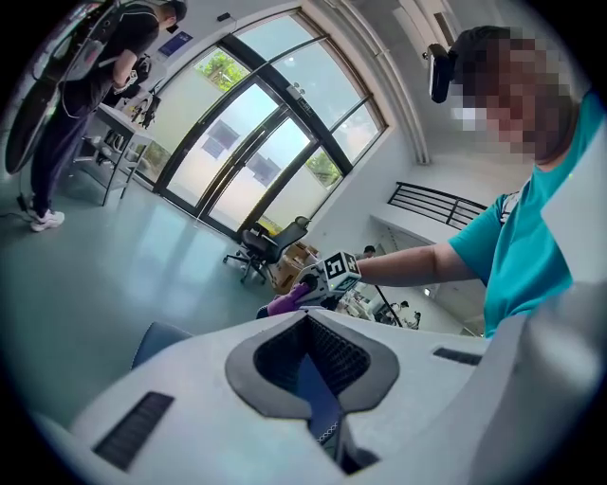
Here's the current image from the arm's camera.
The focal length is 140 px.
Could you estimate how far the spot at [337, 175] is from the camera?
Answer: 298.7 cm
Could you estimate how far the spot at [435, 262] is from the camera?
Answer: 30.4 cm
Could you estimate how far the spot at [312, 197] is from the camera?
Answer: 292.4 cm
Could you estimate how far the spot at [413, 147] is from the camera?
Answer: 303.5 cm
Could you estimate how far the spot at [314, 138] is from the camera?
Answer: 241.0 cm
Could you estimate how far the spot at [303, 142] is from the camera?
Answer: 237.4 cm
